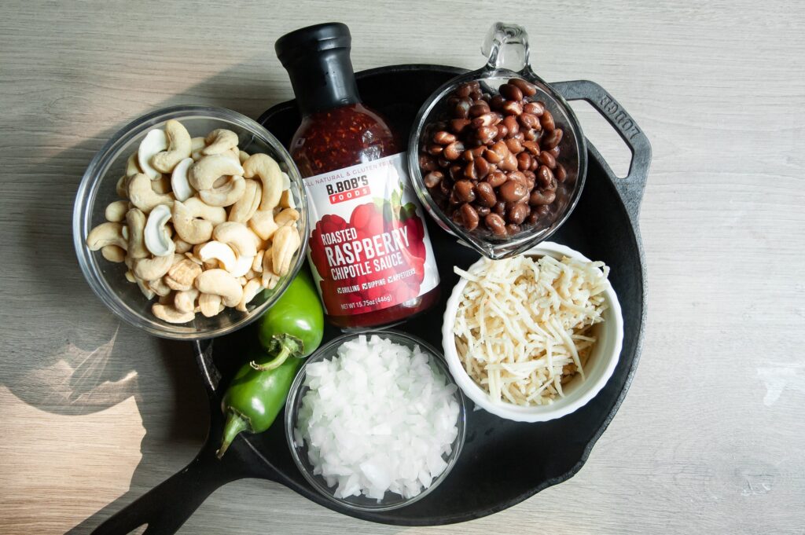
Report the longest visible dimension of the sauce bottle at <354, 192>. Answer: 18.0 cm
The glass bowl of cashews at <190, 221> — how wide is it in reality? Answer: 13.0 cm
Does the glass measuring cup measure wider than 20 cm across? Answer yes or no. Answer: no
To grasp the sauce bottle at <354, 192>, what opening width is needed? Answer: 6.0 cm
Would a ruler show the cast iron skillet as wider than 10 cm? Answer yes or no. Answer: yes
